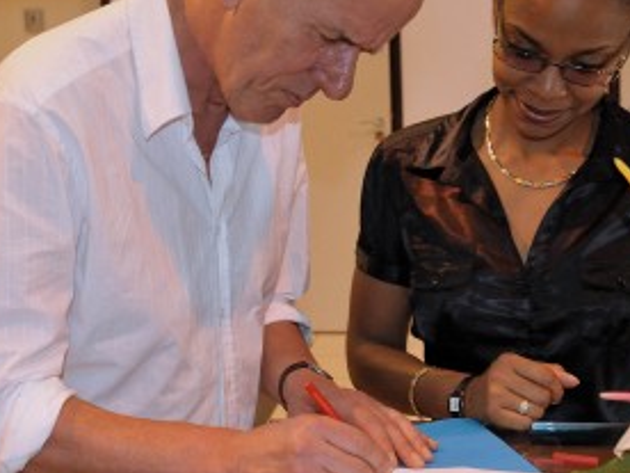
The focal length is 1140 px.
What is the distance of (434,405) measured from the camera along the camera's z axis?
5.61 ft

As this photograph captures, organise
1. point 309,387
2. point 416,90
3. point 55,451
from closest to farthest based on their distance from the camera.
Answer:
point 55,451
point 309,387
point 416,90

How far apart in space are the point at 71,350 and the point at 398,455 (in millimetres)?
413

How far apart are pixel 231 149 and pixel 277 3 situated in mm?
323

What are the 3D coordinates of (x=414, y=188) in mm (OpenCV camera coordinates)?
(161, -79, 1885)

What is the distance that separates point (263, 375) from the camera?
5.46ft

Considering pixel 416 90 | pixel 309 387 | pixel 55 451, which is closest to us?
pixel 55 451

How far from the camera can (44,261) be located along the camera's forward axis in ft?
3.99

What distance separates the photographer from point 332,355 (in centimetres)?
590

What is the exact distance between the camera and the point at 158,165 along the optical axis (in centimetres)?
139

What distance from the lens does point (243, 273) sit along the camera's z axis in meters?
1.54

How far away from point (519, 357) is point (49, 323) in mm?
686

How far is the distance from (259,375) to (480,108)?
2.10ft

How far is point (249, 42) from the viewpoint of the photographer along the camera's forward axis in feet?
4.29

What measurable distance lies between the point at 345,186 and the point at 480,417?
4.69 m

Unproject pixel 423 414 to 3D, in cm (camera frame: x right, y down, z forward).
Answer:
(16, 27, 174)

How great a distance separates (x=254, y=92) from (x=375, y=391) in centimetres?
70

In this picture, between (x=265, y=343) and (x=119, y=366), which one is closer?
(x=119, y=366)

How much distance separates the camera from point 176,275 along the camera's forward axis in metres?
1.41

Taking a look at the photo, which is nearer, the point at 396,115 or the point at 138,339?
the point at 138,339

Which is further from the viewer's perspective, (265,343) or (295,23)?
(265,343)

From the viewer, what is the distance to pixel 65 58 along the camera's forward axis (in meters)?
1.32

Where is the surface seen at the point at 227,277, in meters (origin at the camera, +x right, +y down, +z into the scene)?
(-0.12, 0.05, 1.49)
